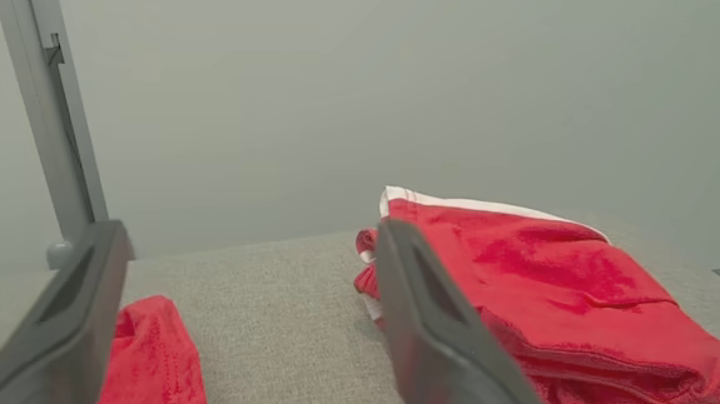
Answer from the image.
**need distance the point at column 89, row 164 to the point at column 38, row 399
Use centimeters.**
~72.3 cm

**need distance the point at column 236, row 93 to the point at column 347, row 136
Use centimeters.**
~14.8 cm

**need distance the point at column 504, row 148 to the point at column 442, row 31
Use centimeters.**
~17.3 cm

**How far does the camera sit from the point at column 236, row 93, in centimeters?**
~72.1 cm

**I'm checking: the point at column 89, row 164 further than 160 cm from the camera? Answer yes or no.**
no

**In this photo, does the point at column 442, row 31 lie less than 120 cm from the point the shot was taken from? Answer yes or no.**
yes

